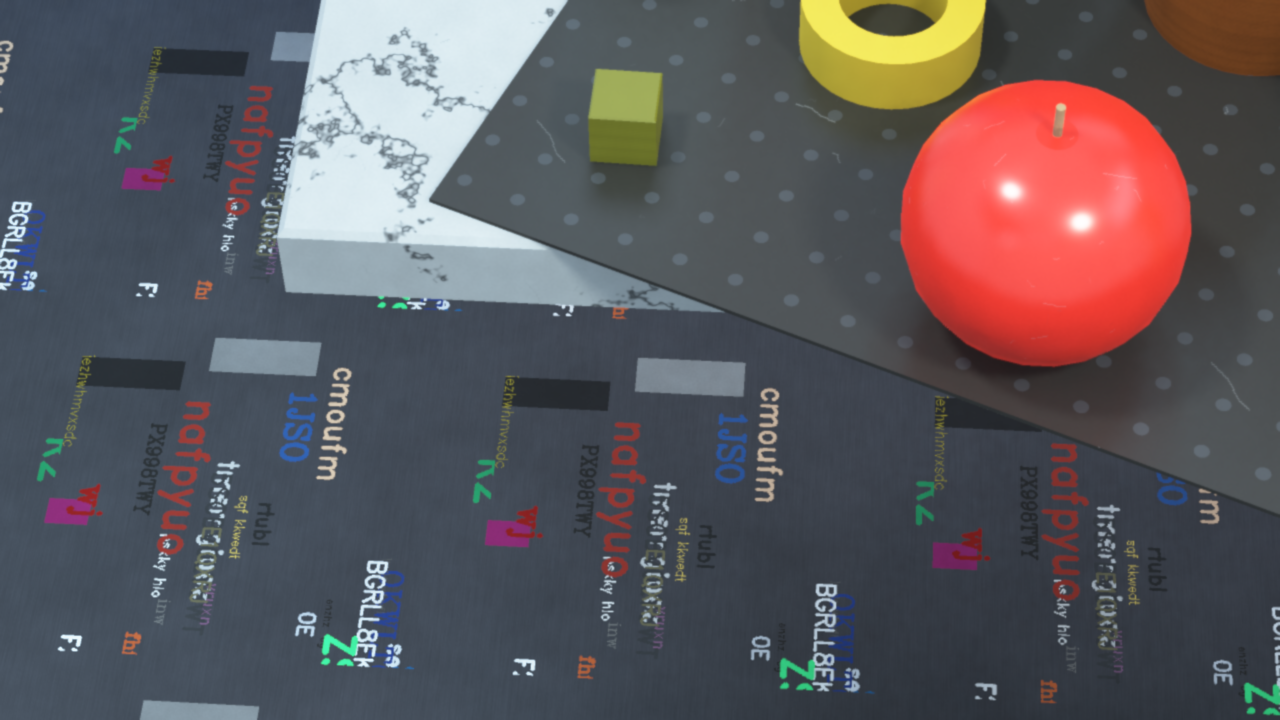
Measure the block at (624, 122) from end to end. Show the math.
Actual span: about 2.6 cm
Edge pixels: (622, 162), (628, 71)
Apparent span = sqrt((628 - 622)^2 + (162 - 71)^2) = 91 px
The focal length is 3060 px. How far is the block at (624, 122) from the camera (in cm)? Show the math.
Distance from the camera = focal length * actual span / apparent span = 3060 * 2.6 / 91 = 87.4 cm
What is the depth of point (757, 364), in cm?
168.4
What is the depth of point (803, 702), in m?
1.550
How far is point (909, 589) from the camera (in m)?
1.592
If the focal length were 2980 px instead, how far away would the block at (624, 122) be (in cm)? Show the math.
Distance from the camera = focal length * actual span / apparent span = 2980 * 2.6 / 91 = 85.1 cm
